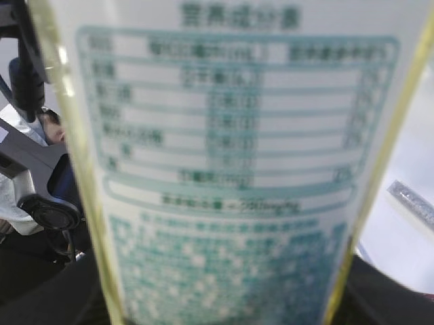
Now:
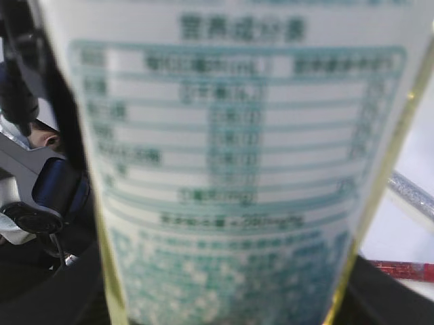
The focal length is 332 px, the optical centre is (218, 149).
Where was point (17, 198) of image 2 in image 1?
[33, 191]
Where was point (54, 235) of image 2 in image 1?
[67, 231]
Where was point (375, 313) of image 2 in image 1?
on the gripper
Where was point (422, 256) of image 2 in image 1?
out of view
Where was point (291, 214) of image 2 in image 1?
moved
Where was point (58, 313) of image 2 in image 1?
on the gripper
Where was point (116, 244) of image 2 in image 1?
on the gripper
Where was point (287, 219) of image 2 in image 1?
moved
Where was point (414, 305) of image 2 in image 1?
on the gripper
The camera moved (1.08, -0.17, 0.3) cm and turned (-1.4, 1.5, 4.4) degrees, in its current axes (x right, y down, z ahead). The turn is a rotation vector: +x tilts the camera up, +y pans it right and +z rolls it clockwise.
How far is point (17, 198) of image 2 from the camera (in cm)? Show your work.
Same point in image 1: (33, 191)
Lens distortion: small
Corrected for the turn = (33, 191) rotated by (1.4, -1.5, -4.4) degrees = (26, 198)
Shift in x = 26 - 17 = 9 px, too small to triangulate
Estimated depth ~ 41.5 cm
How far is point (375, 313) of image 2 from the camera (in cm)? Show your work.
Same point in image 1: it moves with the camera, so can't triangulate
Estimated depth ~ 6.1 cm
